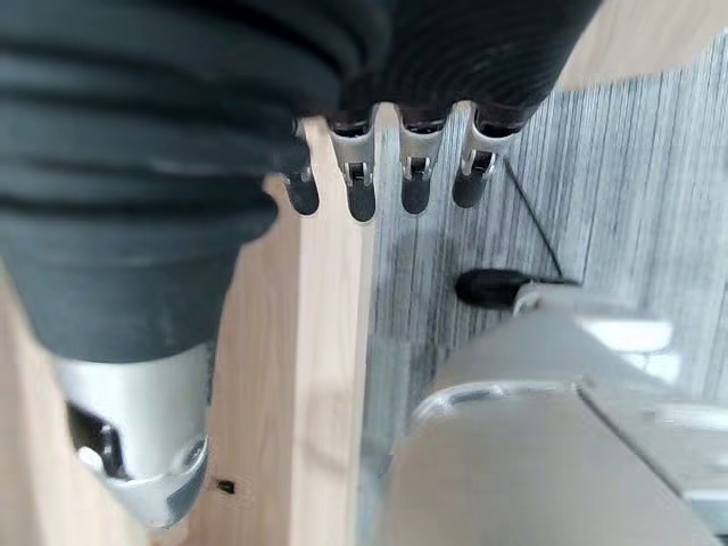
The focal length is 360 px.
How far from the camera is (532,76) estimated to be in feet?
0.252

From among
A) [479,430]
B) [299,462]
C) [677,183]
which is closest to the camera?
[479,430]

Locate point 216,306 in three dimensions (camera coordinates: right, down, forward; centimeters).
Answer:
(-2.1, 0.3, 6.0)

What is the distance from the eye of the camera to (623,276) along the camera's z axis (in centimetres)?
54.2

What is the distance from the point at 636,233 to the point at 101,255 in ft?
2.232

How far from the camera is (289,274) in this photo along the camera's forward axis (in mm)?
636

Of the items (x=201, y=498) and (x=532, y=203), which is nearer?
(x=532, y=203)

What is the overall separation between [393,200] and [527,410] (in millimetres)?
524

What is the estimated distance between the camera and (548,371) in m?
0.192

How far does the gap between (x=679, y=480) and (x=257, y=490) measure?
721 mm

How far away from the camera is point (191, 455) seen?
0.221ft

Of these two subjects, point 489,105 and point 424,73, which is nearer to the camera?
point 424,73

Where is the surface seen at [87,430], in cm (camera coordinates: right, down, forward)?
(-3.9, 2.1, 5.4)

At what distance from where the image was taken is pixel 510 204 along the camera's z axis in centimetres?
58.1

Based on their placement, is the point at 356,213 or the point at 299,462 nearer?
the point at 356,213

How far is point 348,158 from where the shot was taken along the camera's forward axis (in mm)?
150

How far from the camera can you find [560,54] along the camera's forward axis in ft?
0.238

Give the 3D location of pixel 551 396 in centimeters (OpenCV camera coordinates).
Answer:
(9.8, 5.1, 17.1)

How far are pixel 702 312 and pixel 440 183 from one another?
429 mm

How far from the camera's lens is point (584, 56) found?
0.431 meters

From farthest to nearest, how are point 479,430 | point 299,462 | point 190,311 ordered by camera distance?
point 299,462, point 479,430, point 190,311

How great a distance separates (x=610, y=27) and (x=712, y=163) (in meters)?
0.287
